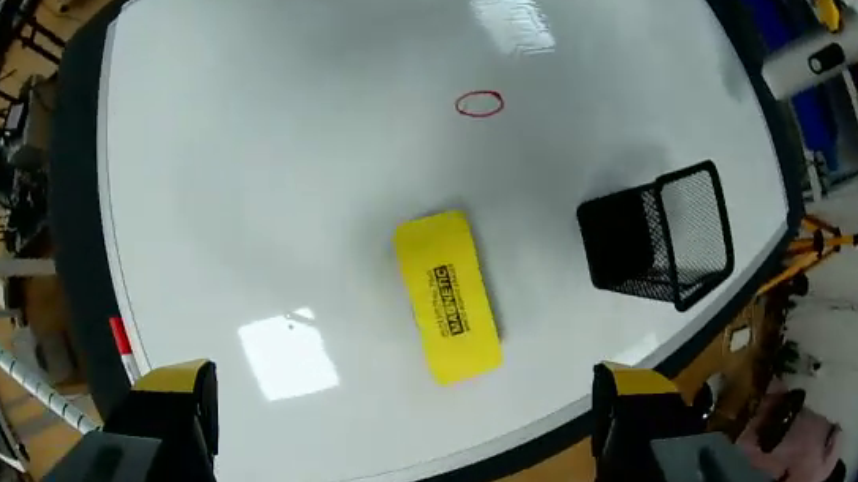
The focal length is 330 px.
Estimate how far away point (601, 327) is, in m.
0.23
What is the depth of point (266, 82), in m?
0.24
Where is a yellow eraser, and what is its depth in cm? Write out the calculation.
Position in the image: (436, 255)
Edges: (412, 307), (484, 287)
Apparent size = sqrt((484 - 412)^2 + (307 - 287)^2) = 75 px
Real size ≈ 4.7 cm
Distance from the camera = focal length * real size / apparent size = 330 * 4.7 / 75 = 20.7 cm
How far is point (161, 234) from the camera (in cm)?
22.4
